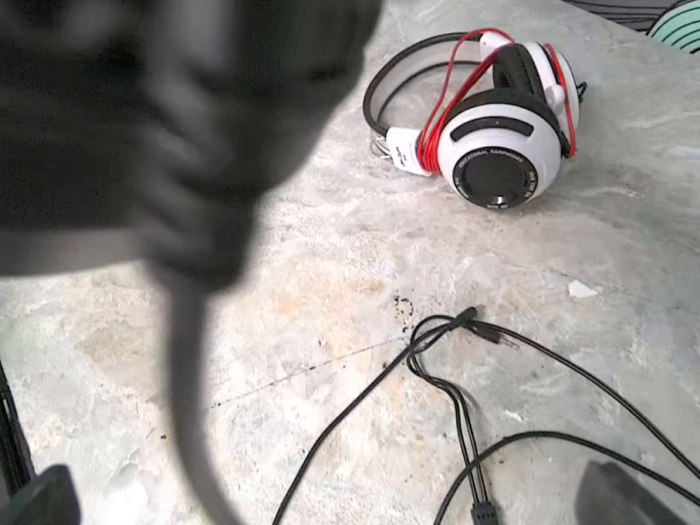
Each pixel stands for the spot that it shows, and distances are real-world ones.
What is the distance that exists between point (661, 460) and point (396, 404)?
16.9 cm

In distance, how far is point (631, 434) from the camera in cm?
36.8

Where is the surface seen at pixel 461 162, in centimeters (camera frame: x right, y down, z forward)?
(9.0, -7.8, 42.1)

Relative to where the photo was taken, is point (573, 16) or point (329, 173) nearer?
point (329, 173)

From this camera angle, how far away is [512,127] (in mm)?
401

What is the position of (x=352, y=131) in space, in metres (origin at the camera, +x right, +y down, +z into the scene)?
(0.003, -0.134, 0.550)

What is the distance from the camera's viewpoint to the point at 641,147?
49.3 cm

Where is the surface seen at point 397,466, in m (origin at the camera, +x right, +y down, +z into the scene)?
(0.031, 0.126, 0.374)

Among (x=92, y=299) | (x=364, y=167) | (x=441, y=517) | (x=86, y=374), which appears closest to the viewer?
(x=441, y=517)

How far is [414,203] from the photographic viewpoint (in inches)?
19.29

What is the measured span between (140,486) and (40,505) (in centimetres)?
33.2

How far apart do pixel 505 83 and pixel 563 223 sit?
0.125 metres

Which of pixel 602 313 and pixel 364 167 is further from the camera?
pixel 364 167

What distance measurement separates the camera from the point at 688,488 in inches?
13.73

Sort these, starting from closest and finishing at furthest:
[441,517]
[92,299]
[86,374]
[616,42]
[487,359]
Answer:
[441,517] < [487,359] < [86,374] < [92,299] < [616,42]

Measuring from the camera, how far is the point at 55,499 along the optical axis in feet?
0.300

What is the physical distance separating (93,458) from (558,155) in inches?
16.38

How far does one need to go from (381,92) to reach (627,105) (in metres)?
0.249

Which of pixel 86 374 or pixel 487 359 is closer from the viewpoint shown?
pixel 487 359

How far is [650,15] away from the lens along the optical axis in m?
0.583

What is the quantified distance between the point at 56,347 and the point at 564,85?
0.476m

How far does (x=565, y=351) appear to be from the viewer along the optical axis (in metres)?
0.402

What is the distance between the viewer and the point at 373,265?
0.458 metres
